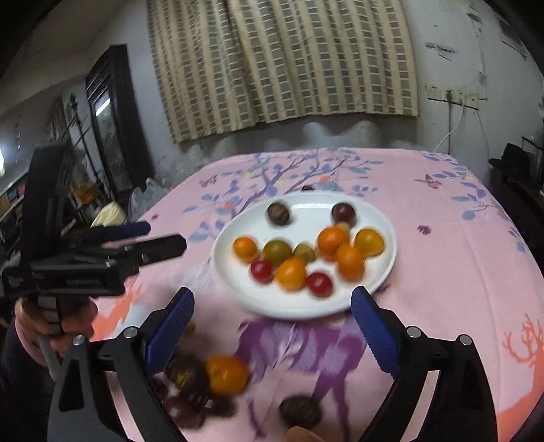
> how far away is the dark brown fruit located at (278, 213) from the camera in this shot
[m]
0.350 m
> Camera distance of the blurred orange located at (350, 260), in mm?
210 mm
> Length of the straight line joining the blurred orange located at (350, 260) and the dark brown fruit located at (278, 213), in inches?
6.7 in
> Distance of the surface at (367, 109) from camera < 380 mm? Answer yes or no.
no
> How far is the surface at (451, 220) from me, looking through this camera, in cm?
26.3 cm
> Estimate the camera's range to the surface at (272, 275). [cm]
25.4 cm
